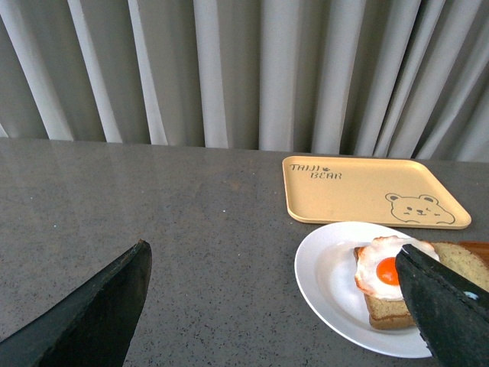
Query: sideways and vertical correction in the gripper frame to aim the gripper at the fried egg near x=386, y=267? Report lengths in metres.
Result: Move the gripper 0.163 metres to the right and 0.197 metres down.
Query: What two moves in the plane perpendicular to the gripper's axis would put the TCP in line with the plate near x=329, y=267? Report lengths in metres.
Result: Aligning the claw with the plate near x=329, y=267 in the end effector's frame takes 0.106 metres to the right and 0.229 metres down.
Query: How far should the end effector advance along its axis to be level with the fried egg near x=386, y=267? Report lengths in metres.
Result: It's 0.191 metres.
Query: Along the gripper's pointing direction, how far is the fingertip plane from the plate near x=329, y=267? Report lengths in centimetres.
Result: 22.3 centimetres or so.
